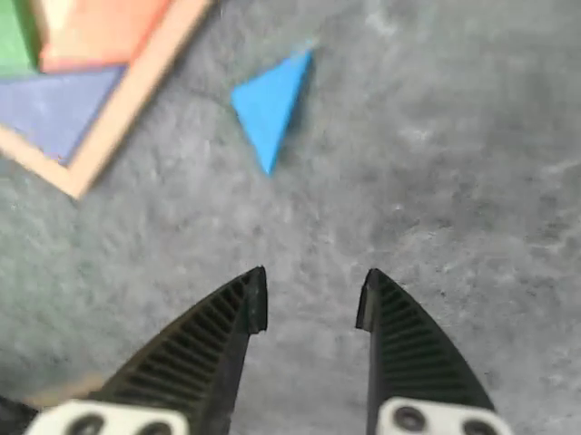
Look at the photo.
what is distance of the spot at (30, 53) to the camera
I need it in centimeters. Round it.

about 15 cm

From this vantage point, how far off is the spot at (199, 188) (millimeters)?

about 177 mm

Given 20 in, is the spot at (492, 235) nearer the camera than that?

yes

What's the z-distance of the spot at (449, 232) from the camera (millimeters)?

about 187 mm

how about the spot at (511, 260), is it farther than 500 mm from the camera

no

